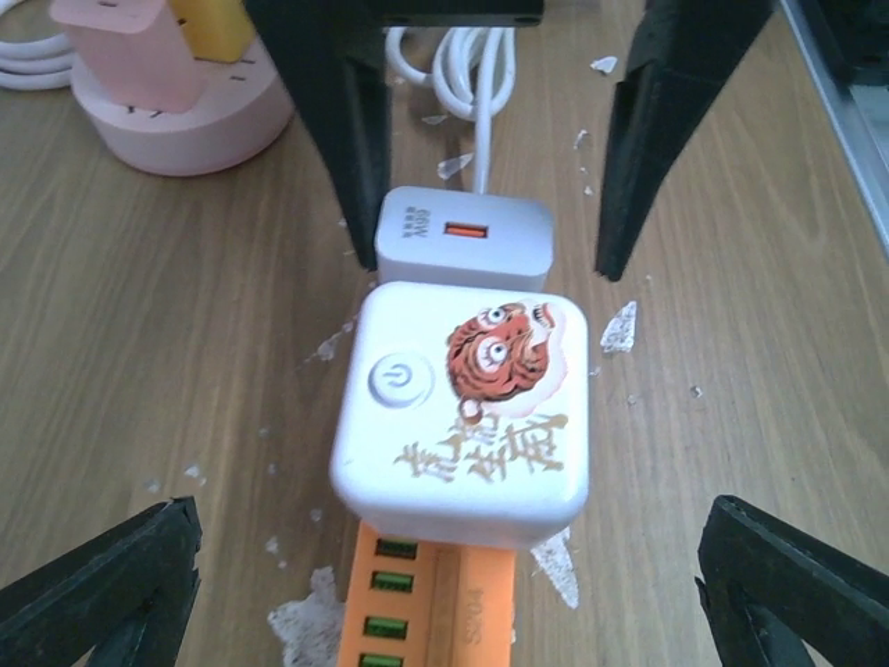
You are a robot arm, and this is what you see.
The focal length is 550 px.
After exchanging the positions of the tiger-sticker gadget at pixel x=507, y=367 and the socket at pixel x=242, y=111, would the camera see the socket as the more distant of the two?
(A) yes
(B) no
(B)
Does the socket lie within pixel columns width / 2 to width?
(A) yes
(B) no
(B)
If the photo were flipped horizontally, which side would the socket be on, right or left?
(A) left
(B) right
(B)
